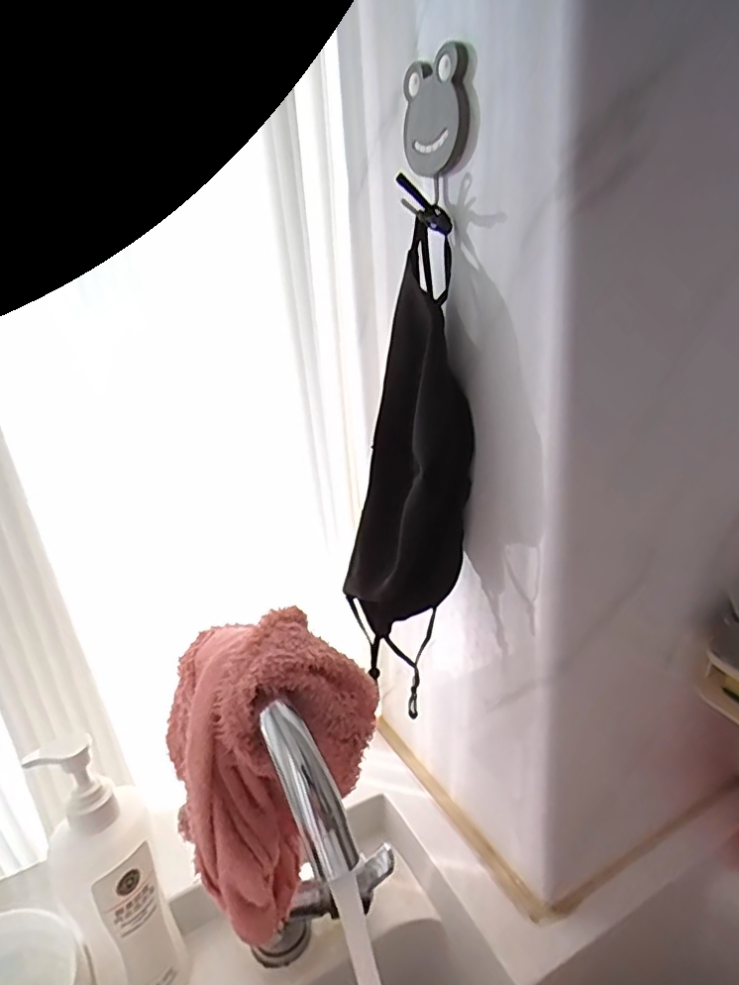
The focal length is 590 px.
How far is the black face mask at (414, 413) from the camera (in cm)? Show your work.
Opposite edges: (441, 207), (377, 680)
True span ~ 32.2 cm
Span in the image = sqrt((441 - 377)**2 + (680 - 207)**2) = 477 px
Distance from the camera = focal length * true span / span in the image = 590 * 32.2 / 477 = 39.8 cm
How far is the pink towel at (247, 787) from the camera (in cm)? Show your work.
Opposite edges: (349, 659), (219, 908)
True span ~ 15.8 cm
Span in the image = sqrt((349 - 219)**2 + (908 - 659)**2) = 281 px
Distance from the camera = focal length * true span / span in the image = 590 * 15.8 / 281 = 33.2 cm
